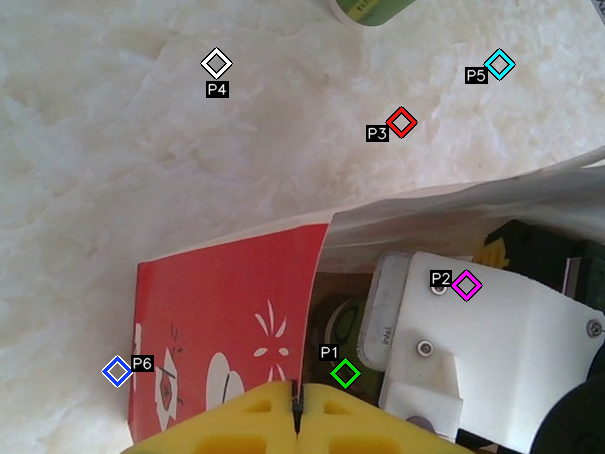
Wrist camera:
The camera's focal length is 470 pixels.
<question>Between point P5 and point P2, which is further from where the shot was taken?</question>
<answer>point P5</answer>
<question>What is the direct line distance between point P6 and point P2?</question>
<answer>26 centimetres</answer>
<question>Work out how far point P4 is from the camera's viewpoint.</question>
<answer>37 centimetres</answer>
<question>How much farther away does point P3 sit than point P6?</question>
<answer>12 centimetres</answer>
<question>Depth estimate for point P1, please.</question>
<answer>28 centimetres</answer>
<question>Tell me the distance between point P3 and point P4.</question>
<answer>17 centimetres</answer>
